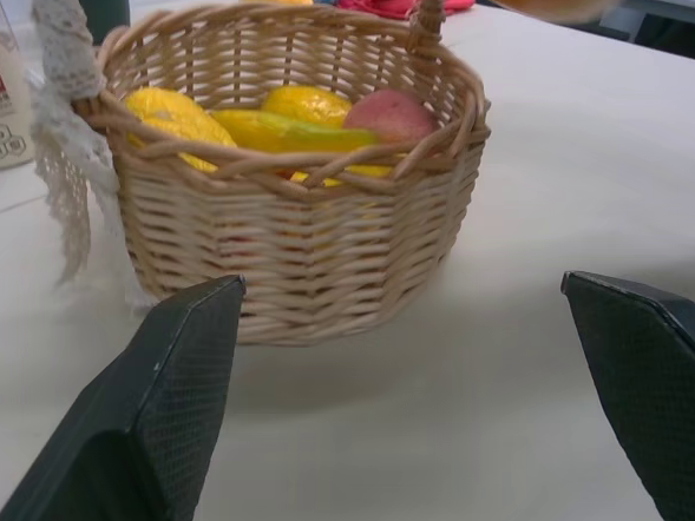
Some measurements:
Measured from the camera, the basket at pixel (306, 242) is 17.5 centimetres away.
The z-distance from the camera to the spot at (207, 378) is 7.7 centimetres.
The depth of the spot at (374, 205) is 17.2 centimetres.
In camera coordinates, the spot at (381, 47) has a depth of 29.2 centimetres.
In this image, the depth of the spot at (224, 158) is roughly 15.6 centimetres.
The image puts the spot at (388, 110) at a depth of 26.7 centimetres.
